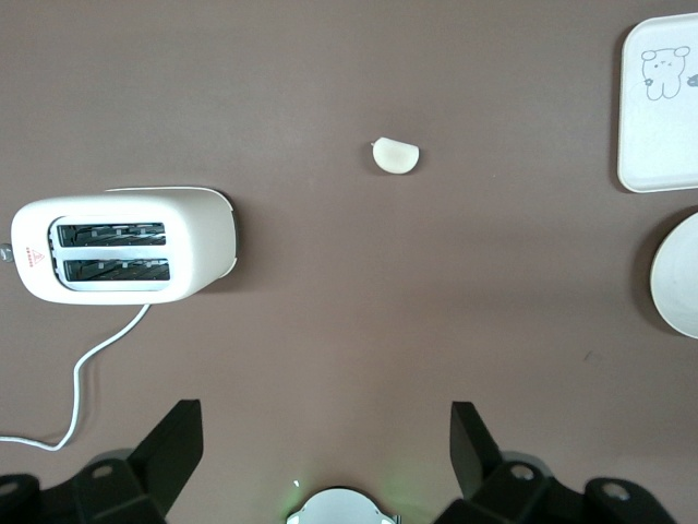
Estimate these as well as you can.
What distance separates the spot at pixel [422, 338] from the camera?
26.0 inches.
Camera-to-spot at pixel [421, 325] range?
25.8 inches.
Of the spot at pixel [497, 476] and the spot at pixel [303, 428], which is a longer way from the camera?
The spot at pixel [303, 428].
